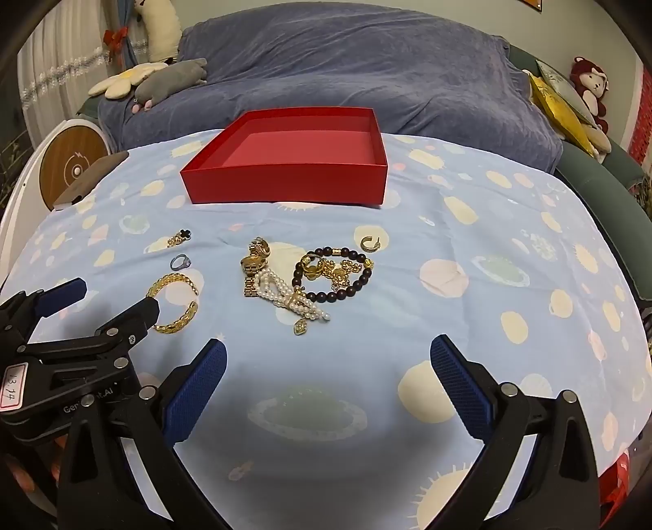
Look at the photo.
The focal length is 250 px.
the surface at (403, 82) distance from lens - 83.2 centimeters
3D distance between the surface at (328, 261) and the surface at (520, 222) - 27.7 centimeters
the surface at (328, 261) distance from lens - 22.3 centimeters
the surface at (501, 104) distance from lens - 76.5 centimeters
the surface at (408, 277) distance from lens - 21.2 centimeters
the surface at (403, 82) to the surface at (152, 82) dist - 119.3 centimeters
